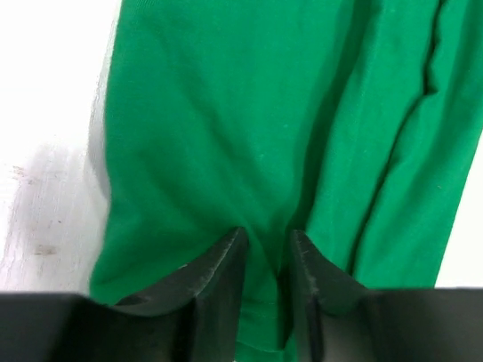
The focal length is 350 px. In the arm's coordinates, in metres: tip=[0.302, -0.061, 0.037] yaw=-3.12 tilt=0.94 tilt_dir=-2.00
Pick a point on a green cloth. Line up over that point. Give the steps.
Green cloth: at (318, 106)
Spot straight below the gripper: (256, 232)
Gap right in the image ≈ 0.034 m
Gap up in the image ≈ 0.060 m
Image right, in the arm's axes = (cos(yaw), sin(yaw)) = (cos(-3.12), sin(-3.12)) = (-1.000, -0.022)
Image up, in the arm's axes = (-sin(yaw), cos(yaw)) = (0.022, -1.000)
Move = gap right × image right + gap up × image up = 0.034 × (-1.000, -0.022) + 0.060 × (0.022, -1.000) = (-0.033, -0.061) m
Goal = tip + move = (0.302, -0.061) + (-0.033, -0.061) = (0.269, -0.122) m
Distance to move = √((-0.033)² + (-0.061)²) = 0.069 m
Already lined up (within 0.02 m)? 0.069 ≥ 0.02, so no
